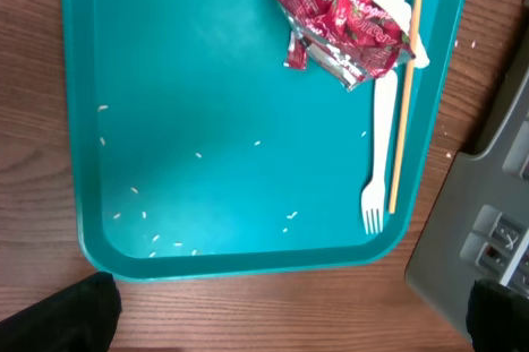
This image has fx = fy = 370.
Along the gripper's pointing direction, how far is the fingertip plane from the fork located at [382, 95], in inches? 9.8in in the pointing direction.
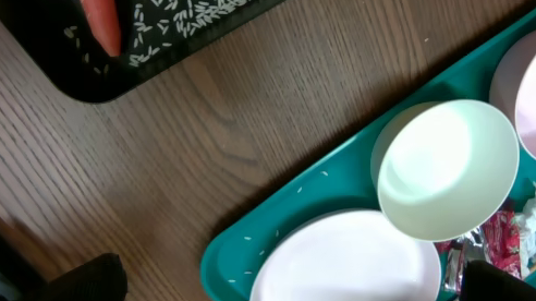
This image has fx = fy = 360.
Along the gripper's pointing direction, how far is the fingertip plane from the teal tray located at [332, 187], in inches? 7.5in in the pointing direction.
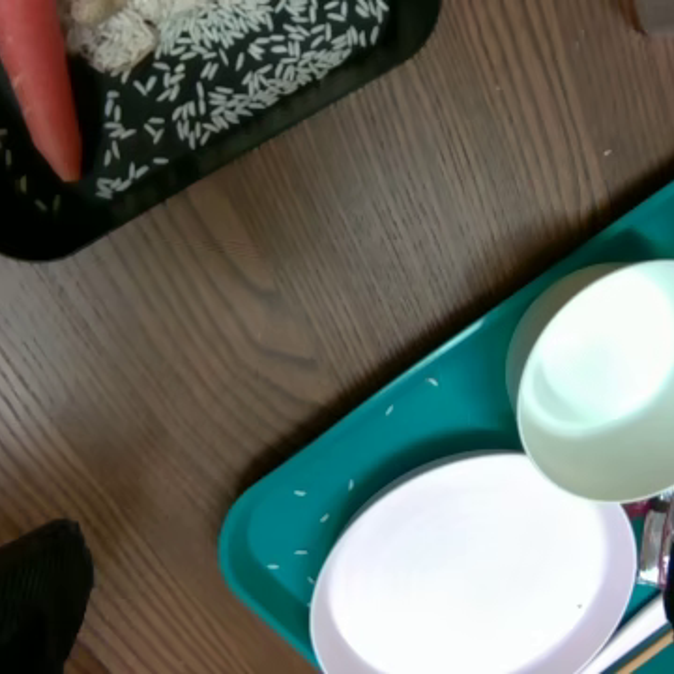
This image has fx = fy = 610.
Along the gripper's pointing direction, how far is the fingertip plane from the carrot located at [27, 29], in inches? 6.1in in the pointing direction.
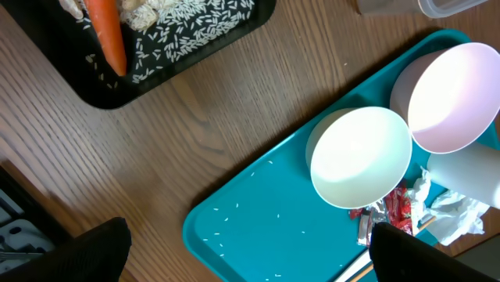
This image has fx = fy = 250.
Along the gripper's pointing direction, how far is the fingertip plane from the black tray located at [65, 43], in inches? 6.5in in the pointing direction.
